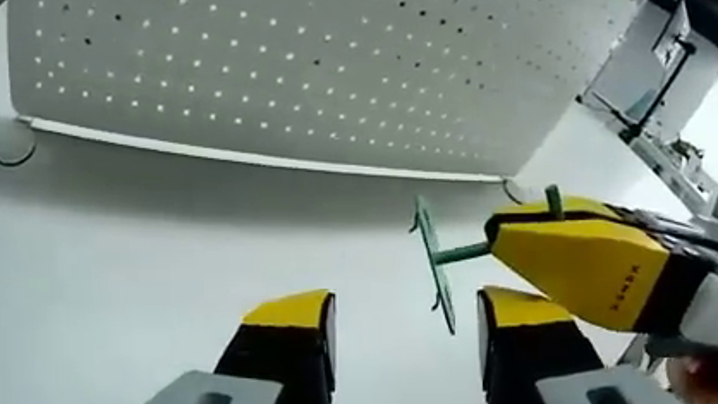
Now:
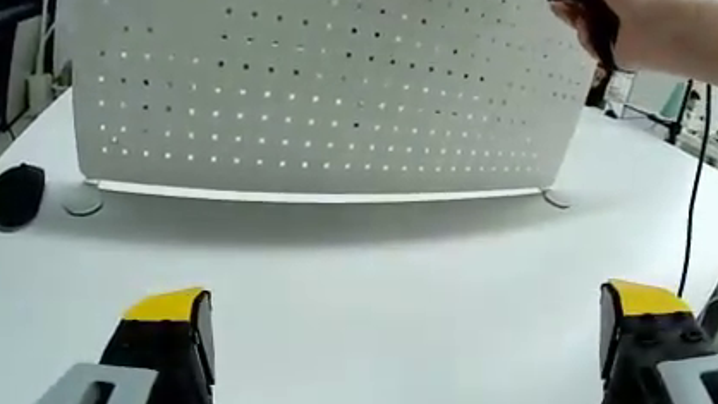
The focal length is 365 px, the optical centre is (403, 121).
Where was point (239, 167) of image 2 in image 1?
[189, 120]
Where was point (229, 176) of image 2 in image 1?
[176, 128]
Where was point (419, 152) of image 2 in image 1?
[392, 127]
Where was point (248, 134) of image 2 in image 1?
[203, 85]
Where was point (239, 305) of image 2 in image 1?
[178, 297]
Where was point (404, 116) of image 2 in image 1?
[385, 87]
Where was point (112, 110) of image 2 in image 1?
[50, 41]
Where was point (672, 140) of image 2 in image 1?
[628, 139]
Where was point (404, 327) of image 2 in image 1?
[350, 335]
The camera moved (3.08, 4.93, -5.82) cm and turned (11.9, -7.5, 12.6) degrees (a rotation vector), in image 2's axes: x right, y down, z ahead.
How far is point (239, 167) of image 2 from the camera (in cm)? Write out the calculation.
In image 1: (189, 120)
Lens distortion: too large to triangulate
Estimated depth ≈ 36.7 cm
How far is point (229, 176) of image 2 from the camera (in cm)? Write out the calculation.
In image 1: (176, 128)
Lens distortion: too large to triangulate
Estimated depth ≈ 36.5 cm
